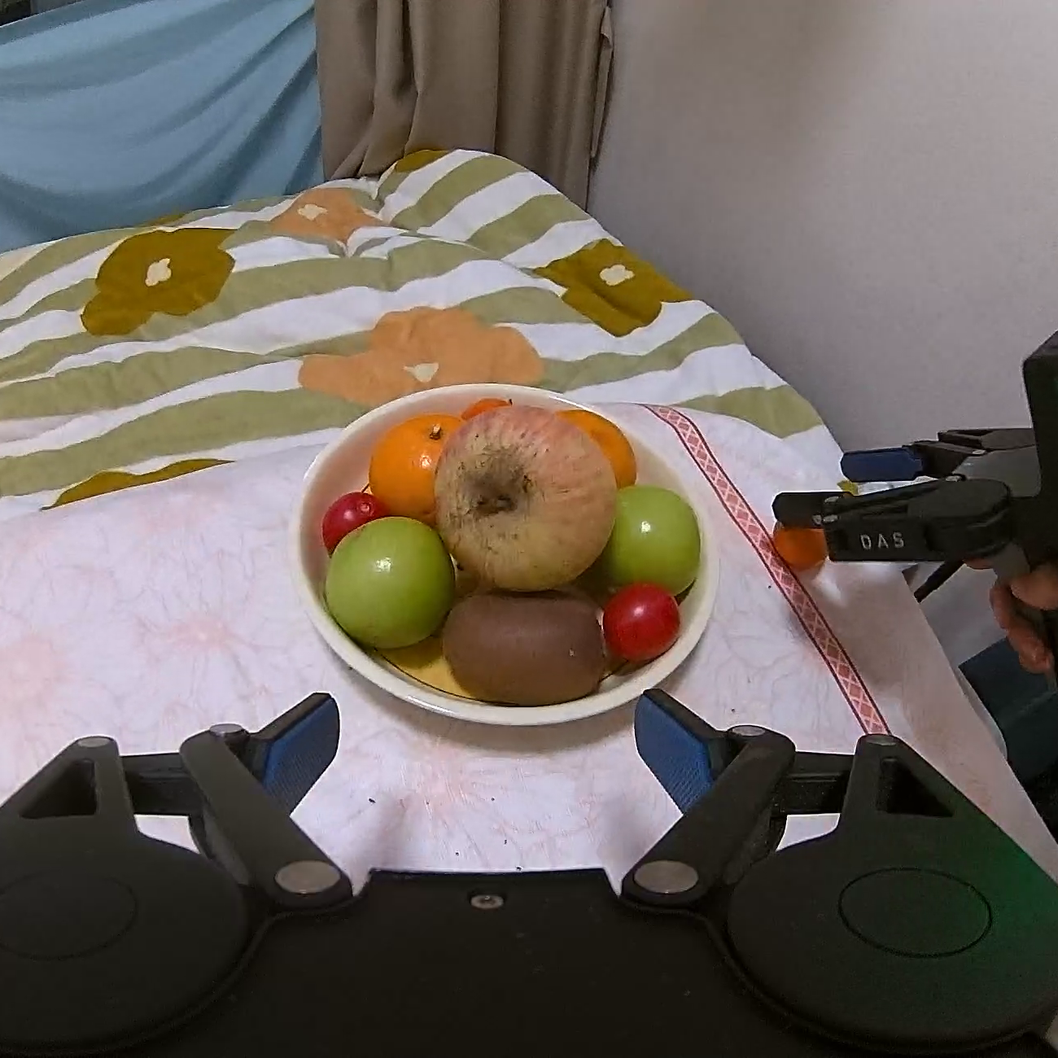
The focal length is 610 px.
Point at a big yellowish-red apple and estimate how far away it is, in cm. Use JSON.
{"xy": [523, 497], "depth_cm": 21.7}
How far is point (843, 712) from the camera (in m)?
0.262
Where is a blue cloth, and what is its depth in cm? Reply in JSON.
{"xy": [92, 123], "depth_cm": 83.6}
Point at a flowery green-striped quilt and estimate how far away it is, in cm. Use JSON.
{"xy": [255, 326], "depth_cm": 69.4}
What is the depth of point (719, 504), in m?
0.339
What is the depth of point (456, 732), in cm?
24.5
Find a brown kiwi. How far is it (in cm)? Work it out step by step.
Position in the image: (523, 648)
Edges: (442, 648), (605, 649)
Apparent span = sqrt((605 - 442)^2 + (649 - 648)^2) = 163 px
True span: about 6.5 cm
Depth = focal length * true span / apparent span = 610 * 6.5 / 163 = 24.3 cm
